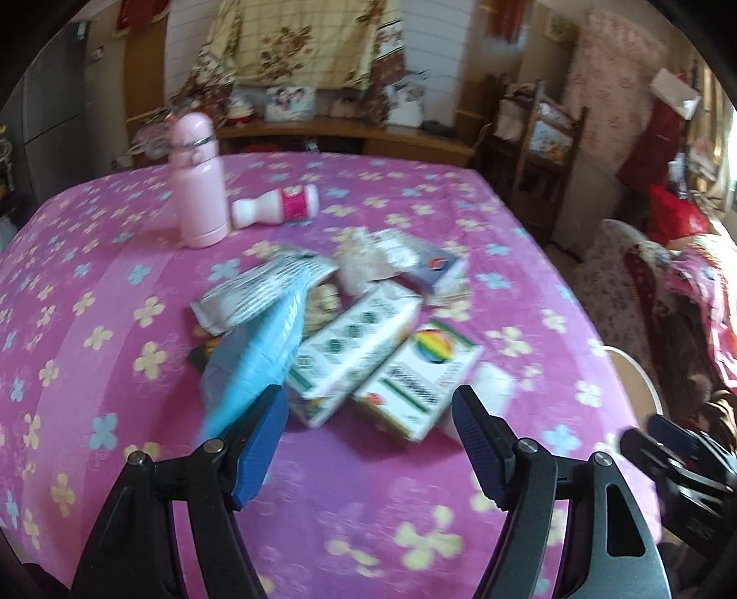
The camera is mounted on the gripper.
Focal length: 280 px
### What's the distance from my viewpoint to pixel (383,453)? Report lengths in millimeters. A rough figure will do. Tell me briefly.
About 180 mm from the camera.

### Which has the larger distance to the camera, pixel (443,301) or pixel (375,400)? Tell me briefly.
Pixel (443,301) is the more distant one.

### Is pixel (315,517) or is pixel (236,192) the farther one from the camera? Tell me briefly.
Pixel (236,192) is the more distant one.

